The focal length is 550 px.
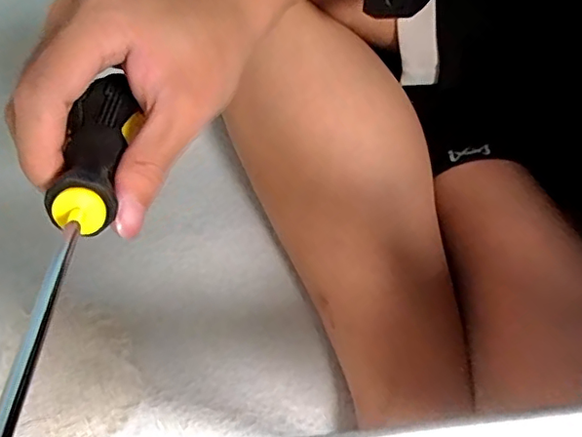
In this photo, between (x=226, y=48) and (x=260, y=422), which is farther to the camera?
(x=260, y=422)

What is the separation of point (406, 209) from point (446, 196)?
5.0 cm

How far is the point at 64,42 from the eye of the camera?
176mm

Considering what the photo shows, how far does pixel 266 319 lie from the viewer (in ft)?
1.18

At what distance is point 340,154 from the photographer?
0.32m

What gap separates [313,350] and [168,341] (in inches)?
3.57

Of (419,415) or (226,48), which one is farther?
(419,415)

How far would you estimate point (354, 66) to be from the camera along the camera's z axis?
0.33 metres

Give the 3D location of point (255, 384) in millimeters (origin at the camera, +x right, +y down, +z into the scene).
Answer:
(-22, 100, 342)

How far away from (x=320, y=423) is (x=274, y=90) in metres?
0.20

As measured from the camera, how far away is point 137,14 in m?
0.19

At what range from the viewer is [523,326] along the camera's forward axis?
309 mm

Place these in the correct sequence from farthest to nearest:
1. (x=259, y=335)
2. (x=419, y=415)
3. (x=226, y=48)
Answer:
(x=259, y=335), (x=419, y=415), (x=226, y=48)

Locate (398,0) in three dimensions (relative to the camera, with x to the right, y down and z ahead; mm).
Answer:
(54, -111, 280)

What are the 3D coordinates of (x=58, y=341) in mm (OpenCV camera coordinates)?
(-142, 76, 330)

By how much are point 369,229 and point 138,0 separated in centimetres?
17.9

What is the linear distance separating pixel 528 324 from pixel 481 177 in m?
0.10

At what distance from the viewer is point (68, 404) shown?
32.0 cm

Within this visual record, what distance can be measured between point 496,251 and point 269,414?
0.536 ft

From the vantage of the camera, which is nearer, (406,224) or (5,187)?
(406,224)

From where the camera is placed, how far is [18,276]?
0.35m

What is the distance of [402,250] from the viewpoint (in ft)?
1.05

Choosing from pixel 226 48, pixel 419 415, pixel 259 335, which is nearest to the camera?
pixel 226 48
